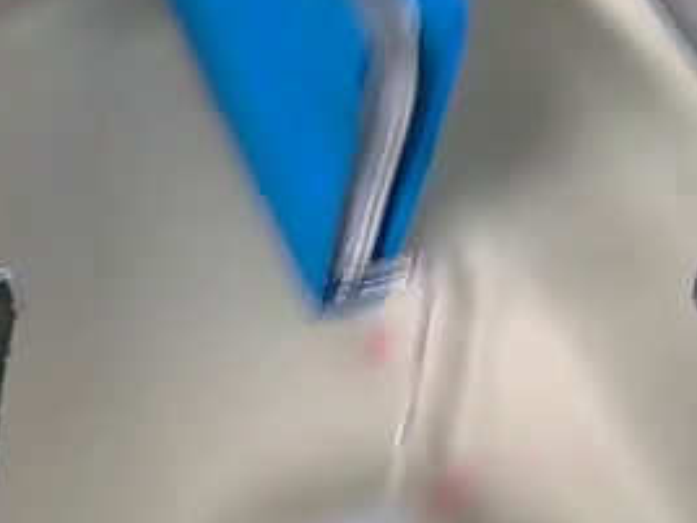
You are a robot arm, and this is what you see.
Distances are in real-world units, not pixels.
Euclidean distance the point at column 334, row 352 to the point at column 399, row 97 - 66 millimeters.
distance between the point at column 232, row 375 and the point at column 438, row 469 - 50 millimeters.
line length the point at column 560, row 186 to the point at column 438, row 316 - 42 millimeters.
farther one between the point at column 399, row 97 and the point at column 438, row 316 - The point at column 438, row 316.
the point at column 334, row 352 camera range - 228 millimeters.
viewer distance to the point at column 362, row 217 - 209 millimeters.
